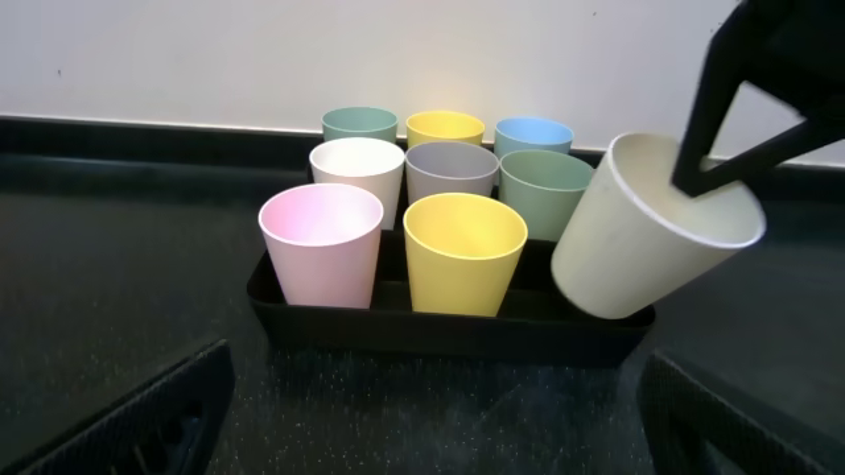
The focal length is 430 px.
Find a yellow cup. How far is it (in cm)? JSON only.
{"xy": [465, 230], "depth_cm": 30.3}
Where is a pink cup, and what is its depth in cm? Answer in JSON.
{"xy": [318, 218], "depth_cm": 29.9}
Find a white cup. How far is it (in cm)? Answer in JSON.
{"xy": [650, 236], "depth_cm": 18.9}
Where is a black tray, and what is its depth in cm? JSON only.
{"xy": [541, 331], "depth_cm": 26.1}
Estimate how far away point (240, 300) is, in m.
0.33
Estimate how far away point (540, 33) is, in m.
0.43
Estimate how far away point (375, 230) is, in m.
0.26
